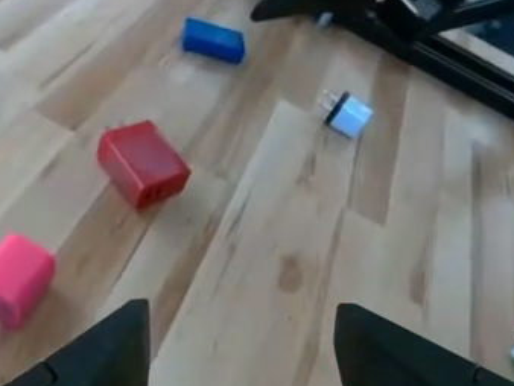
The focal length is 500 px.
Robot gripper fingers open to 10 cm: is the red block located at (149, 172) narrow enough to fit between them? Return JSON. Answer: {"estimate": true}
Does the small blue block located at (213, 41) have to move farther from or closer to the camera to get to the pink charger located at (6, 284)? Return JSON. Answer: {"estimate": "closer"}
The small blue block located at (213, 41) stays where it is. Does the pink charger located at (6, 284) need to be moved left or right to reach it? Return JSON. Answer: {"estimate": "right"}
With the wrist camera held in place, toward which side should the red block located at (149, 172) be moved to centre it horizontally in the image? Return JSON. Answer: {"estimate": "right"}
